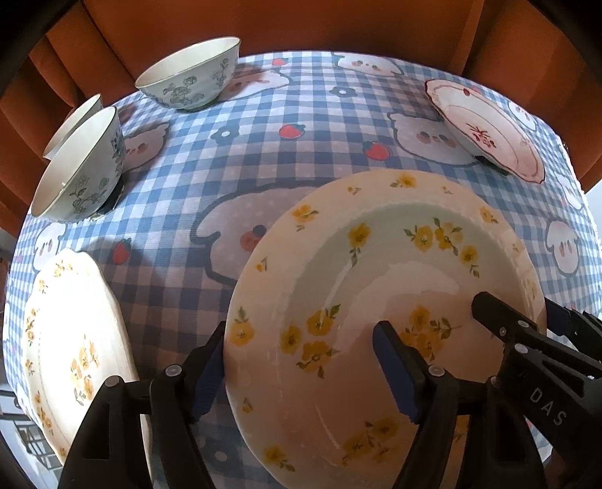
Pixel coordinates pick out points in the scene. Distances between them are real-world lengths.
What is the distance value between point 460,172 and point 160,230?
0.882 feet

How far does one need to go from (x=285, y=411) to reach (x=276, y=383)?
0.047 ft

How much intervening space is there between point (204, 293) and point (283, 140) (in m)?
0.142

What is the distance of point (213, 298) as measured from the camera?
13.7 centimetres

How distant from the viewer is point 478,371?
106mm

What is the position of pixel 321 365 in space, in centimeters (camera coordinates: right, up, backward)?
(0.9, -5.3, -11.1)

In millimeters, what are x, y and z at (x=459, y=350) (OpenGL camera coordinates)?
(99, -55, -115)

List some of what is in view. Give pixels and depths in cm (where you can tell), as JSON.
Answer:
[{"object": "yellow-flowered plate", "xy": [376, 256], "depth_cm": 12.9}, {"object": "matching flowered plate", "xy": [68, 320]}]

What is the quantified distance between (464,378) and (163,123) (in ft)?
1.260

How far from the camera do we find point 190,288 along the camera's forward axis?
14.0 cm

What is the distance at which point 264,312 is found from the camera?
0.101m

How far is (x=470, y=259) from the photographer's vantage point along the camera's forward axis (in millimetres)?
123

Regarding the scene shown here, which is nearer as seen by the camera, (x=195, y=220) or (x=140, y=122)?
(x=195, y=220)

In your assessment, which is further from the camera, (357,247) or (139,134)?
(139,134)

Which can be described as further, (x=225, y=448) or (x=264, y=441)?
(x=225, y=448)

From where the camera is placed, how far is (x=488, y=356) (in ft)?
0.354

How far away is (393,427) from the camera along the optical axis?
3.88 inches

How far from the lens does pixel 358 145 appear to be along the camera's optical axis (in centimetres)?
17.9
